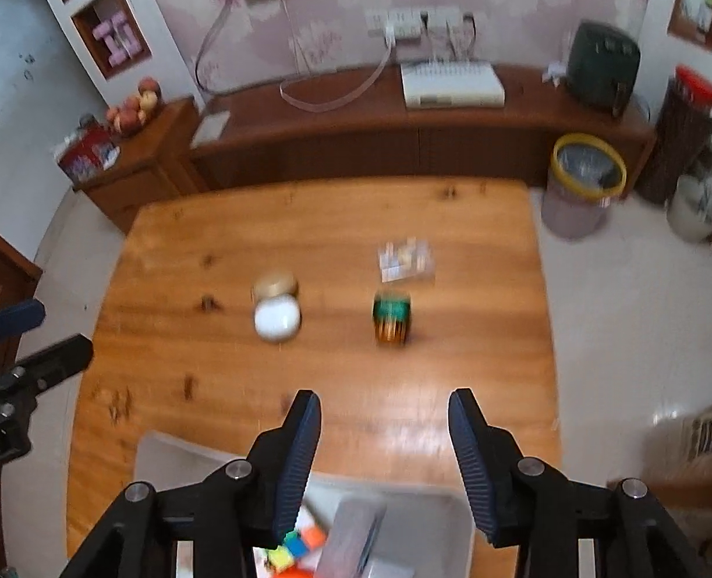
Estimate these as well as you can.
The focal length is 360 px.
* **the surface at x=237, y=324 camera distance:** 417 millimeters
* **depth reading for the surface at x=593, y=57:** 769 millimeters
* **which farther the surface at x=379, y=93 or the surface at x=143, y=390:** the surface at x=379, y=93
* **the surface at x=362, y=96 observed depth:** 1081 millimeters
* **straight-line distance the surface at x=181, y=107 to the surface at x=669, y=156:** 1820 millimeters
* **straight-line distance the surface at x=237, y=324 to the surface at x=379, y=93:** 983 millimeters
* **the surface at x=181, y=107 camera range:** 1119 millimeters
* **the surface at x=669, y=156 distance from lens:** 872 millimeters
